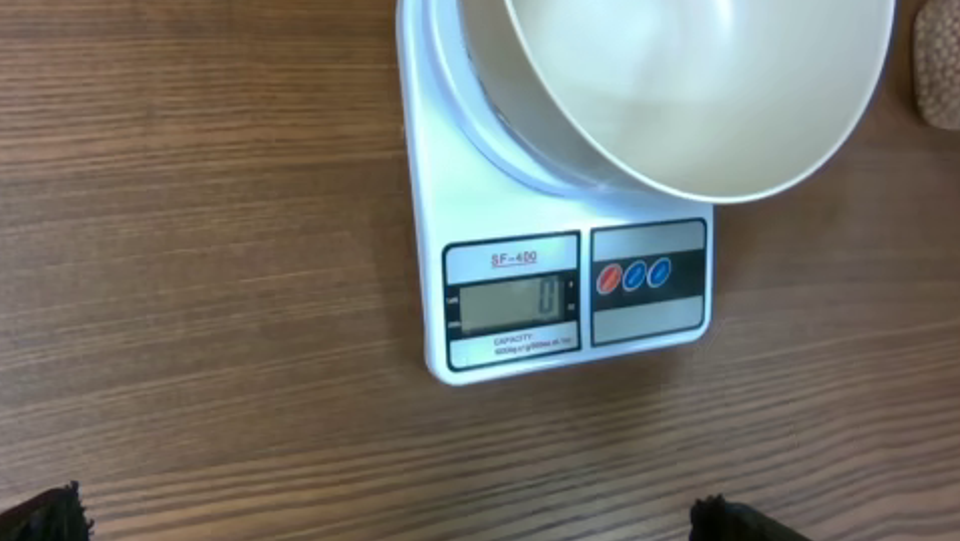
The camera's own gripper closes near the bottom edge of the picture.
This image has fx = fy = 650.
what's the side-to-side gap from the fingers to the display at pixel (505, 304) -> right: 4.3 cm
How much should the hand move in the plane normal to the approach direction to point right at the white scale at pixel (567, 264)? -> right: 7.2 cm and down: 4.2 cm
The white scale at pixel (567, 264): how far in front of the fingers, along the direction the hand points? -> about 19.6 cm
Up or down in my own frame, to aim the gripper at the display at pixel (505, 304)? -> down
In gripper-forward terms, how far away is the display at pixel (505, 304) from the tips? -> about 18.1 cm
